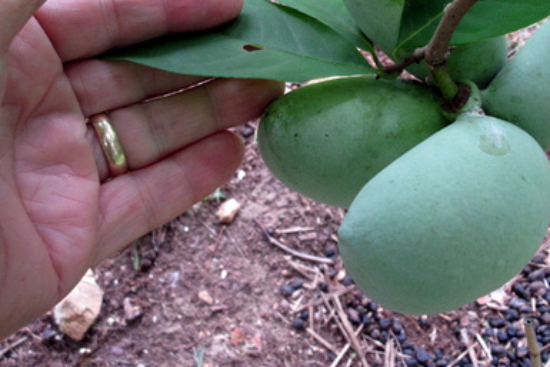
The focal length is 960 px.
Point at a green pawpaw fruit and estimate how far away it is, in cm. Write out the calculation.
Position in the image: (449, 219)
Edges: (357, 284), (540, 150)
Apparent span = √((540 − 357)² + (284 − 150)²) = 227 px
Physical span ≈ 6.9 cm
Depth = focal length × physical span ÷ apparent span = 960 × 6.9 ÷ 227 = 29.2 cm
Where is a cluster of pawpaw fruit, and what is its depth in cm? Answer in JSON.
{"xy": [432, 154], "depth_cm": 30.1}
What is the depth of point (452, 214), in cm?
28.7
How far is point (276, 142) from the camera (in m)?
0.329
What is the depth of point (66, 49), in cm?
38.3
